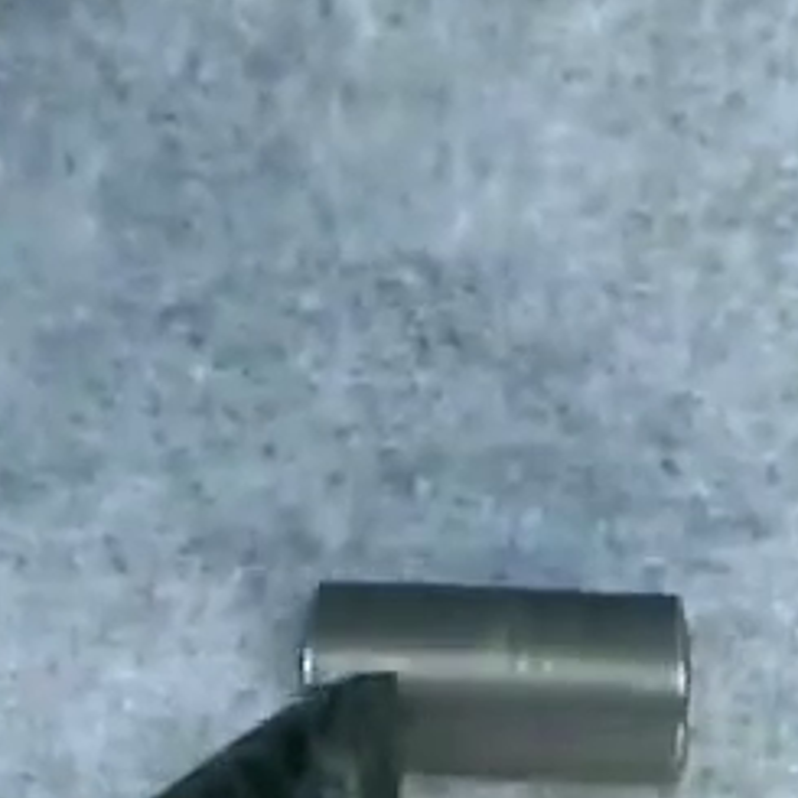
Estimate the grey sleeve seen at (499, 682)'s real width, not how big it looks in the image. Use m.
0.018 metres.
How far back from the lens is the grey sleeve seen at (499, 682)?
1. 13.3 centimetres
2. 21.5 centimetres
1.
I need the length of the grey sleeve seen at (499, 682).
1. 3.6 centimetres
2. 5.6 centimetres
1.
